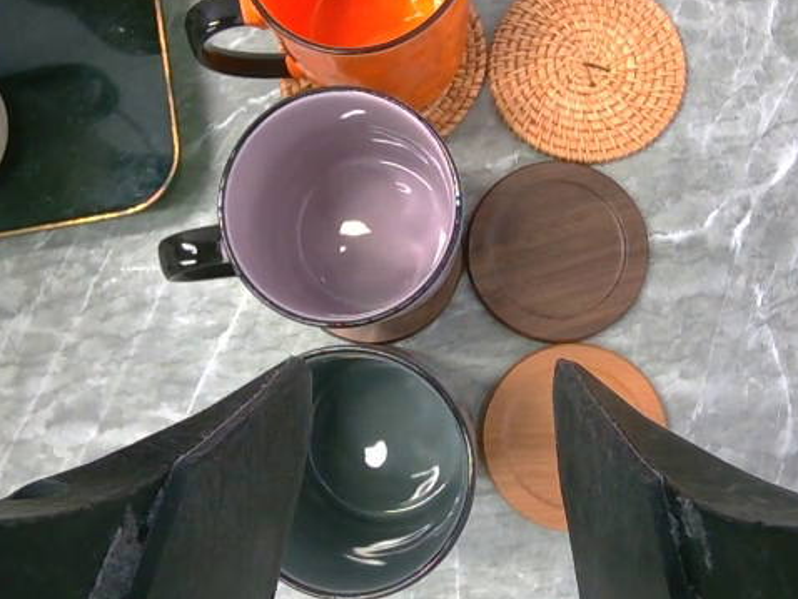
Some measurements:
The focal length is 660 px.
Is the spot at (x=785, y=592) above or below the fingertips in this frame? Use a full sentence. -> In the frame, the spot at (x=785, y=592) is below the fingertips.
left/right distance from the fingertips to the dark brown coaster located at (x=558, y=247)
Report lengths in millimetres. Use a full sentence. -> Lining my fingers up with the dark brown coaster located at (x=558, y=247) takes a sideways move of 56 mm to the right.
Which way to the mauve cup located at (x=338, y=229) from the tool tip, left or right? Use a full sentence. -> To reach the mauve cup located at (x=338, y=229), the hand has to go left.
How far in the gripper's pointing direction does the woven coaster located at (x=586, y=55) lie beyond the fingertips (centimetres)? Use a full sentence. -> Moving straight along its axis, the tool tip reaches the level of the woven coaster located at (x=586, y=55) after 22.3 cm.
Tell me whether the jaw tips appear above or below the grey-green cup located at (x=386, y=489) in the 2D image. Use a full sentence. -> The jaw tips appear above the grey-green cup located at (x=386, y=489) in the 2D image.
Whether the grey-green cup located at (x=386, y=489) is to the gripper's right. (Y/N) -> N
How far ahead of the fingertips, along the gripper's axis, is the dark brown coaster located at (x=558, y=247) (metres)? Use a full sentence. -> The dark brown coaster located at (x=558, y=247) lies ahead of the gripper tips, along the gripper axis, by 0.144 m.
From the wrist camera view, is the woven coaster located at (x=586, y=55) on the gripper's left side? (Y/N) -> N
